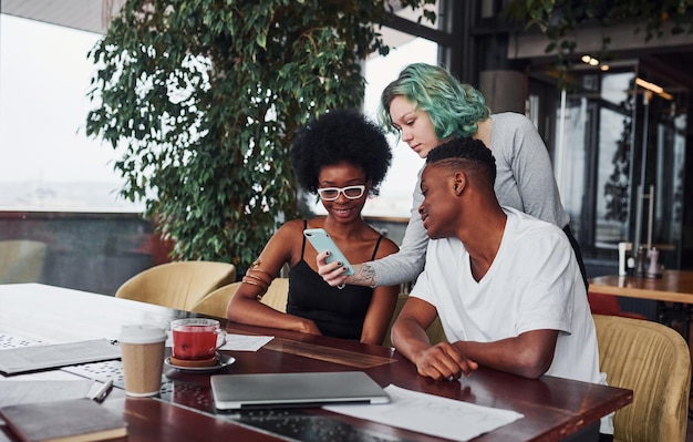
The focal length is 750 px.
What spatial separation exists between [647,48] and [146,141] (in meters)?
4.12

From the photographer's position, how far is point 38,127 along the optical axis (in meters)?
4.06

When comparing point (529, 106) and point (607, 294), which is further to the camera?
point (529, 106)

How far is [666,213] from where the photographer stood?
764cm

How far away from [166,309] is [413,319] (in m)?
0.89

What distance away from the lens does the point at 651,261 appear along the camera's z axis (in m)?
4.57

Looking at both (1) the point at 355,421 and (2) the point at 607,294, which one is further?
(2) the point at 607,294

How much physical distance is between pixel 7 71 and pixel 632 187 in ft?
17.5

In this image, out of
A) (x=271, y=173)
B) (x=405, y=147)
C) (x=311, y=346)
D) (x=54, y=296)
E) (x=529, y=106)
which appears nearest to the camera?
(x=311, y=346)

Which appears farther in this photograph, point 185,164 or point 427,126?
point 185,164

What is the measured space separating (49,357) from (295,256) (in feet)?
3.36

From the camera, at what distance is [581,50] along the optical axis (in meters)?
6.33

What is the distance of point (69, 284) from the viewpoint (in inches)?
169

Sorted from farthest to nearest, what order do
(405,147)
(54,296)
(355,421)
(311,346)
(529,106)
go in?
(529,106) > (405,147) > (54,296) > (311,346) > (355,421)

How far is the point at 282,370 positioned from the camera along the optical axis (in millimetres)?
1559

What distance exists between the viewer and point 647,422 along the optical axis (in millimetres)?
1756

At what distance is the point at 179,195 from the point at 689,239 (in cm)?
622

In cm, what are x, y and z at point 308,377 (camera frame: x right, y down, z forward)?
(-7, 29, 140)

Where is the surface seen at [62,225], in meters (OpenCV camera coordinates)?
(-1.60, 0.02, 4.23)

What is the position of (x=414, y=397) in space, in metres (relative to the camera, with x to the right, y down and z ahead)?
(0.12, 0.32, 1.35)

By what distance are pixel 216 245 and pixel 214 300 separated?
1.35 m

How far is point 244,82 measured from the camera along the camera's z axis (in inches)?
159

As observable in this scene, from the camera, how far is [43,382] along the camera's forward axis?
4.60ft
